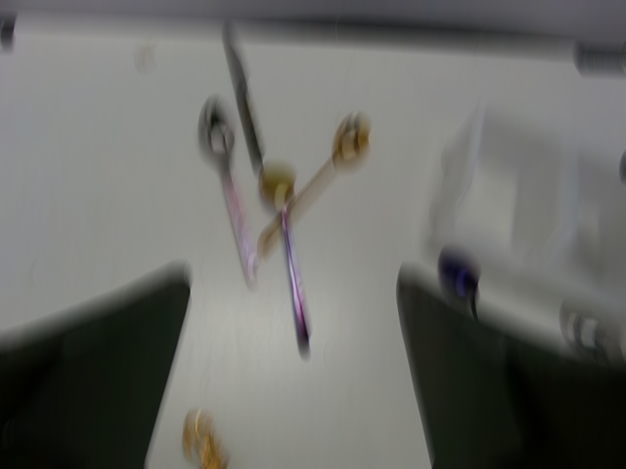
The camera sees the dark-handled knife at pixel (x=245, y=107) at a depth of 19in.
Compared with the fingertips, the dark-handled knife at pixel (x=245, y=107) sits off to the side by 3in left.
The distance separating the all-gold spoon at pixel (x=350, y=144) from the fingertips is 14in.
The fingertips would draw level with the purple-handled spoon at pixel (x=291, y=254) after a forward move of 6in.
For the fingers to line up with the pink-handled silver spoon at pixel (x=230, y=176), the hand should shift 3in left.
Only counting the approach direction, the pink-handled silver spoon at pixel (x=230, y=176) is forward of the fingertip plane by 10in.
